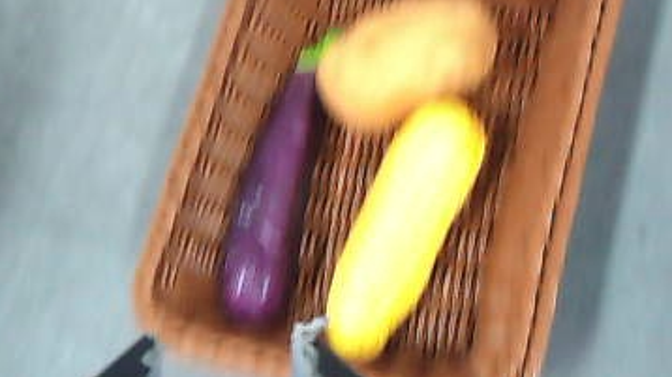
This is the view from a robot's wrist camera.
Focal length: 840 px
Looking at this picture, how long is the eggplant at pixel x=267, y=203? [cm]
14.5 centimeters.
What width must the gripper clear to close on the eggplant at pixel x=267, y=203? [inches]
1.4 inches.
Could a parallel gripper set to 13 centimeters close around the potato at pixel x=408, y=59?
Yes.
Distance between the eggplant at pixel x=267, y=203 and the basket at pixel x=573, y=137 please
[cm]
14.7 centimeters.
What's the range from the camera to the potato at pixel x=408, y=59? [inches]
16.3 inches.
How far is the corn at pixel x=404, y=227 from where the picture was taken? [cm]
40.4 centimeters.
